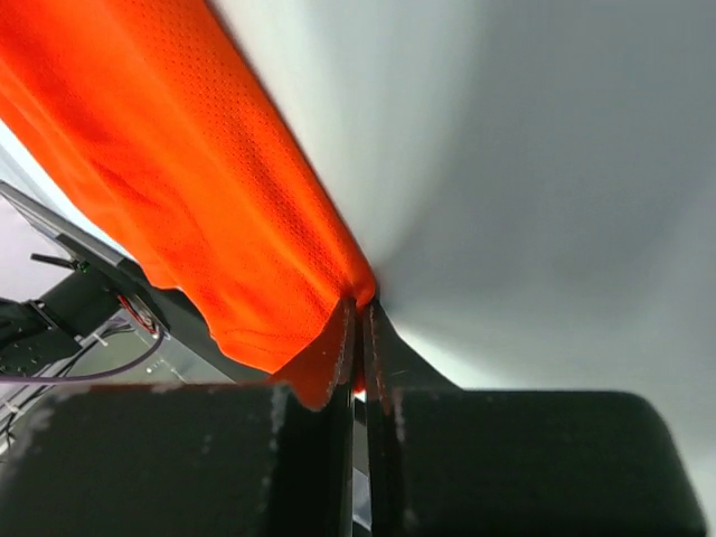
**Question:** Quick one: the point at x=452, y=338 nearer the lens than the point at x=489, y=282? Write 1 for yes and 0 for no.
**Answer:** 0

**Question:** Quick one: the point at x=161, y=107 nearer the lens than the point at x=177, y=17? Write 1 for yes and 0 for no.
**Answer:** 0

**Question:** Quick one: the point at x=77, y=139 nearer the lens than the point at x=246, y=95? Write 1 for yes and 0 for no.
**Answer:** 0

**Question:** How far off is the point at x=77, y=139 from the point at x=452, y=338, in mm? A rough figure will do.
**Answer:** 175 millimeters

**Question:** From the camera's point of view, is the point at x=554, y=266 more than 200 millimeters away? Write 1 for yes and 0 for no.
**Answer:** 0

